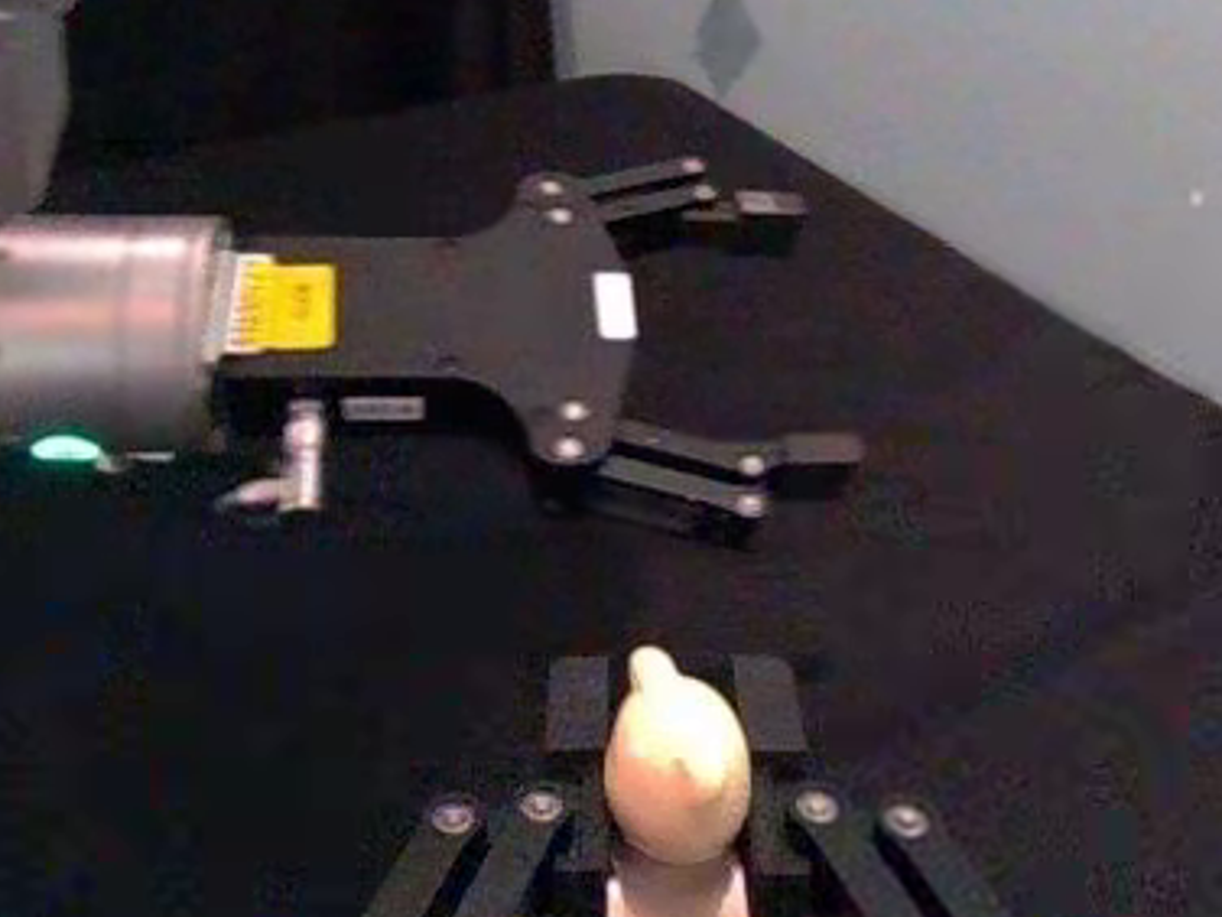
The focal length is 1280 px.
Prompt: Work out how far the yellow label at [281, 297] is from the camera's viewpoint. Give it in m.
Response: Roughly 0.30 metres.

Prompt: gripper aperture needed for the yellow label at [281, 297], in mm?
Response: I'd say 23 millimetres.

